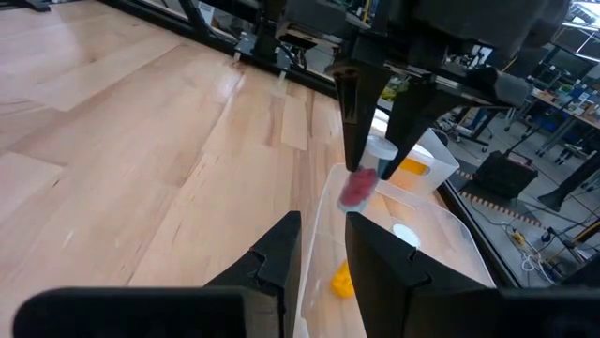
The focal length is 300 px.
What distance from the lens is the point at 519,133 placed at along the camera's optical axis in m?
4.245

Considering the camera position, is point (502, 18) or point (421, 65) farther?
point (421, 65)

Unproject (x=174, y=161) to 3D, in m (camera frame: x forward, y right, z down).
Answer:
(0.324, -0.131, -0.011)

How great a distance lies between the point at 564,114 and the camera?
3.917 meters

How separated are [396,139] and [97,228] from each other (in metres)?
0.236

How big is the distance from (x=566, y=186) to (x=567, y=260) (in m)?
1.318

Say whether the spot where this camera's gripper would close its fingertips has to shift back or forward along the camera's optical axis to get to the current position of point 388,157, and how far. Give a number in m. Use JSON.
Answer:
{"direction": "forward", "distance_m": 0.113}

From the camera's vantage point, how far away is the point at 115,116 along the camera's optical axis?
1.126ft

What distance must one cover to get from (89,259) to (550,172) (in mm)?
5573

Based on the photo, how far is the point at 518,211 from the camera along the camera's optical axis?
10.804ft

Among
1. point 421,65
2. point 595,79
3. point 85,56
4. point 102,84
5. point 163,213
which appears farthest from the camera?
point 595,79

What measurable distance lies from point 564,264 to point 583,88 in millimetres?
2464

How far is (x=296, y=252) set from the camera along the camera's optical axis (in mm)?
86

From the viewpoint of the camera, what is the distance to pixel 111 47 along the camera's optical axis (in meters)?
0.480

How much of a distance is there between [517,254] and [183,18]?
3072 mm

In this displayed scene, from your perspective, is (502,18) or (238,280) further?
(502,18)

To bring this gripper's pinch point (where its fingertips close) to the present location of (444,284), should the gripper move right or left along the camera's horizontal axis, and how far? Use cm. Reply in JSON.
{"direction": "right", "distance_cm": 1.8}

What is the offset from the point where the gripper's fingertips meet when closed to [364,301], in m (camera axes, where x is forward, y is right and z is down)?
(-0.024, 0.008, 0.018)

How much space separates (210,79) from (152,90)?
0.132 m

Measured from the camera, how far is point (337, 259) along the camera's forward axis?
0.998 ft

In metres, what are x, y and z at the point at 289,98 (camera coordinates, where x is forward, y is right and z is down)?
(0.618, -0.017, -0.148)

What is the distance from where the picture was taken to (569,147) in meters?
3.945

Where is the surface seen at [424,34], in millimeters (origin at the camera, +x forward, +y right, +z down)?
(195, 82, -88)

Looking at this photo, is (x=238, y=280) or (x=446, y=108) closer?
(x=238, y=280)

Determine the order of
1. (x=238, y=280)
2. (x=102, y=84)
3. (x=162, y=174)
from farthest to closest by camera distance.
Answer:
(x=102, y=84), (x=162, y=174), (x=238, y=280)

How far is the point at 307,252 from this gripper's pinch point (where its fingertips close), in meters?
0.196

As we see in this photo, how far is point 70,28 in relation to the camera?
1.561 ft
